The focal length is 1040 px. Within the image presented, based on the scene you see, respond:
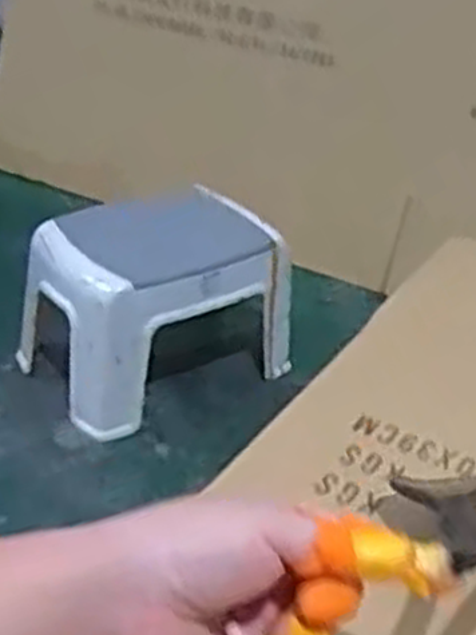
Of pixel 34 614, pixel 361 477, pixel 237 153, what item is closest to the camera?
pixel 34 614

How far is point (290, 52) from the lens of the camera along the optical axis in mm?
1589

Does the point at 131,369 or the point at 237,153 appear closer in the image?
the point at 131,369

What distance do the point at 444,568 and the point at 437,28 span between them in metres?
1.186

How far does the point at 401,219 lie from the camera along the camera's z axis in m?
1.644

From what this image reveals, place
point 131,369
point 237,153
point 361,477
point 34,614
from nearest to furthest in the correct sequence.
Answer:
point 34,614
point 361,477
point 131,369
point 237,153

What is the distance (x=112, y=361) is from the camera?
3.909 ft

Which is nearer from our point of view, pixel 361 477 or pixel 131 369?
pixel 361 477

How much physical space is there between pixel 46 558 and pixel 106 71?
143.6 cm

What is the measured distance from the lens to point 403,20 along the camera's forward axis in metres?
1.503

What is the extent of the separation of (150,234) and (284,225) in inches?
19.64

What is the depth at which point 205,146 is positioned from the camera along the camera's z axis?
1725 mm

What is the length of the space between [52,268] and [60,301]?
0.045 m

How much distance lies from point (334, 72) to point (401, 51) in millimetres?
107

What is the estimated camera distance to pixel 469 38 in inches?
58.61

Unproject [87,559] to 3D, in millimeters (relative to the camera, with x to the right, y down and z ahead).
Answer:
(-57, 91, 391)

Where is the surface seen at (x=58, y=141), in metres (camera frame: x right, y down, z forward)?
(-0.308, -0.302, 1.766)

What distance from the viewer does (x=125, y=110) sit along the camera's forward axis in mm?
1730

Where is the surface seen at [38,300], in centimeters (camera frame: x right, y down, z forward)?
(-24.6, -2.2, 126.6)

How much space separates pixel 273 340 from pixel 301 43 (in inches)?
18.55

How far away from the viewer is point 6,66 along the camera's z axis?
5.722ft

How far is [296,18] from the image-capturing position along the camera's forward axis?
154.2 cm
